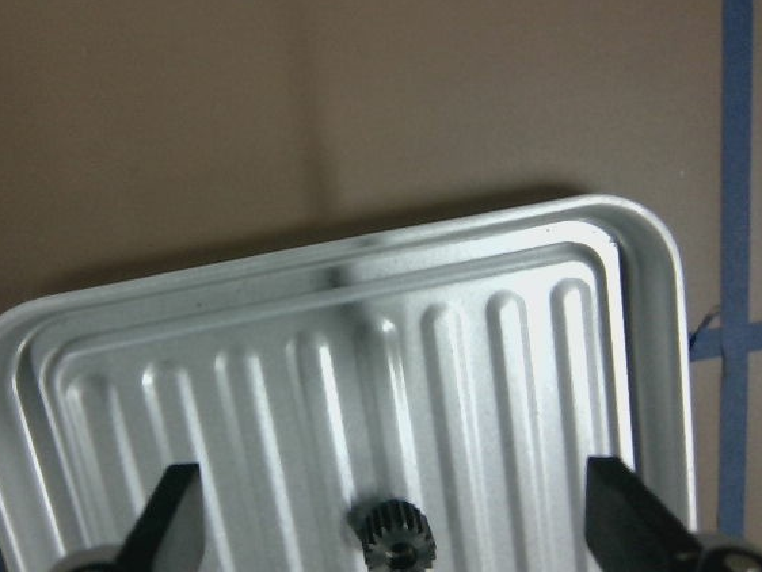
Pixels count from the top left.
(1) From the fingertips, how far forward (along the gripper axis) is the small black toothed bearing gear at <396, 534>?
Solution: around 2.3 cm
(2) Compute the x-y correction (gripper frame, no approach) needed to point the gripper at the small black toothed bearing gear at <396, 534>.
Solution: right 0.4 cm, down 3.0 cm
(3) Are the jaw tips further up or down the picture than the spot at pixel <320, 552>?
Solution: up
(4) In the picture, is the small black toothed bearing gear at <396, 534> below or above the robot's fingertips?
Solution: below
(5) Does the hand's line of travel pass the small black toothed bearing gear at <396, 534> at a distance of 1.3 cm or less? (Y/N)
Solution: N
